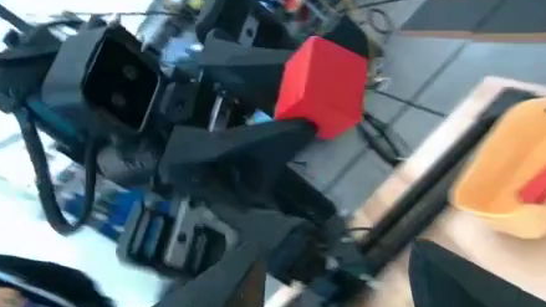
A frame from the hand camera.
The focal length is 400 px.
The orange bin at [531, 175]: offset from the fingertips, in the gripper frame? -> right 25.9 cm, then down 9.3 cm, then forward 34.9 cm
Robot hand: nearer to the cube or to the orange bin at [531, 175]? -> the cube
